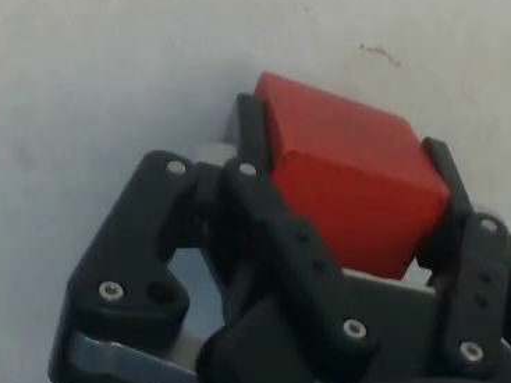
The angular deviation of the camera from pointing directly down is 30°.
